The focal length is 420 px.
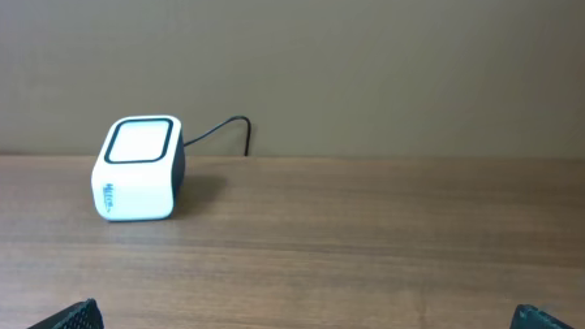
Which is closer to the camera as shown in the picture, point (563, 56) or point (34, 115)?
point (563, 56)

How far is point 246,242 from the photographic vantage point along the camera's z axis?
0.444 meters

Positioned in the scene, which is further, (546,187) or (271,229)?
(546,187)

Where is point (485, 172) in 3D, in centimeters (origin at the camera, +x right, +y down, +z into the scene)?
(26.2, 1.1, 56.5)

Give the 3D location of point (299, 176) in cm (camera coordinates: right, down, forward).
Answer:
(0.9, 1.6, 58.0)

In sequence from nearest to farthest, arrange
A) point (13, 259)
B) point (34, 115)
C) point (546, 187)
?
point (13, 259), point (546, 187), point (34, 115)

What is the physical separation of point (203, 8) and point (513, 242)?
467mm

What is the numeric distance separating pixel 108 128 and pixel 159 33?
0.176m

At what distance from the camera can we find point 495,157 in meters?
0.606

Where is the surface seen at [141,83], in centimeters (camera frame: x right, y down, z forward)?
(-21.8, -11.7, 61.7)

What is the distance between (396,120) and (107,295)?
16.61 inches

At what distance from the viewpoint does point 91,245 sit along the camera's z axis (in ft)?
1.481

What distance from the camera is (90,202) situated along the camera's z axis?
0.535 metres

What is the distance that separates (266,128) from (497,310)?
39.2 centimetres

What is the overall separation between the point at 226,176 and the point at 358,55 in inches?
9.61

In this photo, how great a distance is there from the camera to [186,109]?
0.627m

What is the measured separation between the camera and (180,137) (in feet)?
1.726

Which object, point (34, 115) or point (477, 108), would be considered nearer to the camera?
point (477, 108)

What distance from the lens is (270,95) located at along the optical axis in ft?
1.977

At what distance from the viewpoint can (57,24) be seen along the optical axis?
59.2 cm

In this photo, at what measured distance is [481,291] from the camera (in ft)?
1.189

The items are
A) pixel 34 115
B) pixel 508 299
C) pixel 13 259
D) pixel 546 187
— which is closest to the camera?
pixel 508 299

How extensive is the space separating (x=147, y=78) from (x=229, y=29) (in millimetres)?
144
